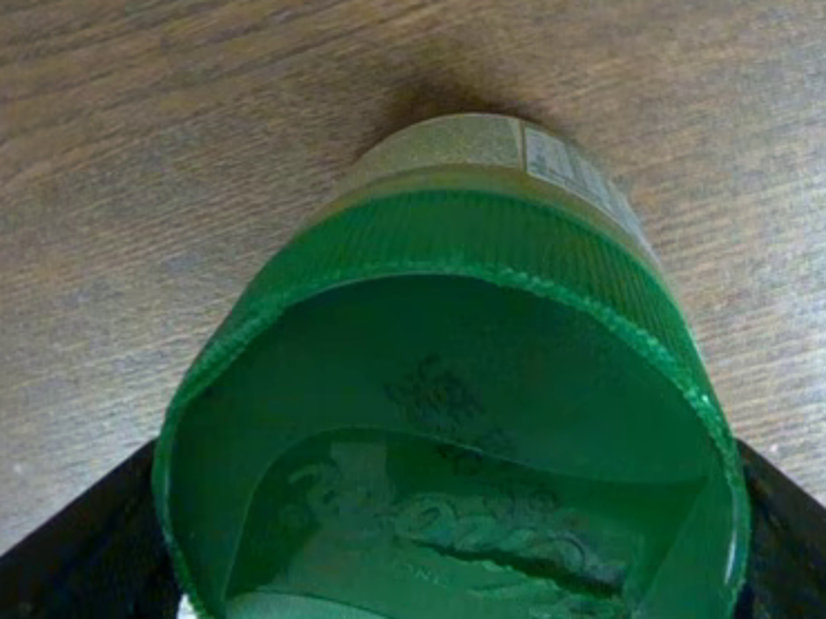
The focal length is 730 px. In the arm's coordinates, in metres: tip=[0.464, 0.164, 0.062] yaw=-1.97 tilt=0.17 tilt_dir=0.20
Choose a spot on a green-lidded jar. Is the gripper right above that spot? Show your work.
Green-lidded jar: at (449, 454)
Spot straight below the gripper: (438, 480)
Gap right in the picture ≈ 0.002 m
Gap up in the picture ≈ 0.008 m
Picture right, in the arm's axes = (cos(yaw), sin(yaw)) = (cos(-1.97), sin(-1.97)) = (-0.389, -0.921)
Picture up, in the arm's axes = (-sin(yaw), cos(yaw)) = (0.921, -0.389)
Move = gap right × picture right + gap up × picture up = 0.002 × (-0.389, -0.921) + 0.008 × (0.921, -0.389) = (0.007, -0.005) m
Target = tip + move = (0.464, 0.164) + (0.007, -0.005) = (0.471, 0.159) m
Length of the move = √(0.007² + (-0.005)²) = 0.009 m
Lined up (within 0.02 m)? 0.009 < 0.02, so yes
